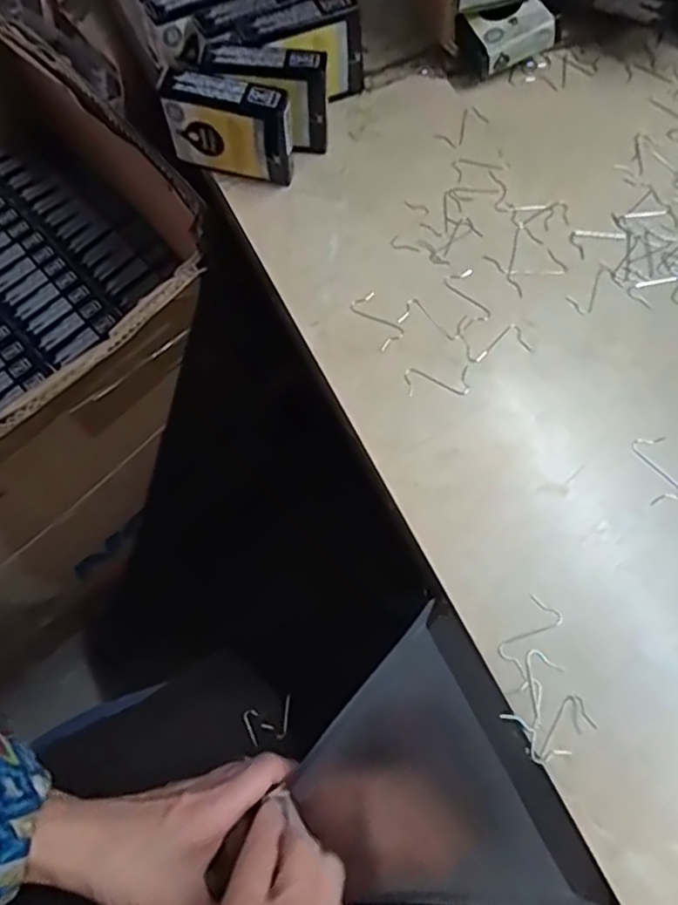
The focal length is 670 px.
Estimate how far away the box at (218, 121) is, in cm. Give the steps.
Opposite edges: (162, 106), (291, 135)
Actual size ≈ 7.8 cm
Apparent size = √((291 − 162)² + (135 − 106)²) = 132 px
Depth = focal length × actual size / apparent size = 670 × 7.8 / 132 = 39.6 cm
